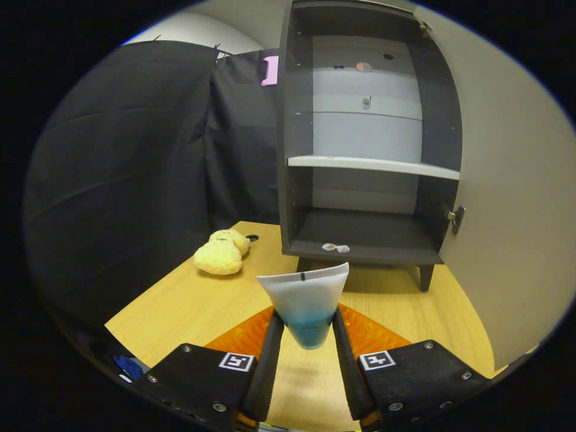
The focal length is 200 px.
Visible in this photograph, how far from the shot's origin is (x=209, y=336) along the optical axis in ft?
1.003

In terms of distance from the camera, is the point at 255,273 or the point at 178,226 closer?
the point at 255,273

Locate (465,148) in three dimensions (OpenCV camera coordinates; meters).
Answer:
(0.325, -0.155, 0.234)

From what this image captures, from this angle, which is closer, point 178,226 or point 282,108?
point 282,108

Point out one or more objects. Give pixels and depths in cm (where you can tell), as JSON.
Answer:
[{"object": "dark cabinet", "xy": [368, 138], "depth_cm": 52.7}, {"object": "dark bottom floor", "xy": [368, 231], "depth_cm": 46.3}, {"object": "white shelf", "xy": [371, 166], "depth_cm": 32.3}, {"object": "wooden table", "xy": [197, 306], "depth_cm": 39.1}, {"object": "yellow plush toy", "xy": [221, 252], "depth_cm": 48.8}, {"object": "squeeze tube", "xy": [305, 300]}]

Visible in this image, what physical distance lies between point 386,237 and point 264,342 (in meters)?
0.422

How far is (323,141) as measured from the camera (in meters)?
0.573

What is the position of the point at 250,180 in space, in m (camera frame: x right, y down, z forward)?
(-0.183, -0.194, 0.925)

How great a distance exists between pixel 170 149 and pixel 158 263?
629 millimetres

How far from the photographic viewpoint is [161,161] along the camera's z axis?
74.8 centimetres

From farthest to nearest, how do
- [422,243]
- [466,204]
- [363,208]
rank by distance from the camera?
[363,208] > [422,243] > [466,204]

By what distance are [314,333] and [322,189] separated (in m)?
0.544

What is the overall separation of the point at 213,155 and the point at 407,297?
102.0cm

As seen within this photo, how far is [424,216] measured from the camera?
0.453 meters

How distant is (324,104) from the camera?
1.708 ft

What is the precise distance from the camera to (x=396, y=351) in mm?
54

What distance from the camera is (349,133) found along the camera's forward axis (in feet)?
1.767

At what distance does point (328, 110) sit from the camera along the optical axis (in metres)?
0.526
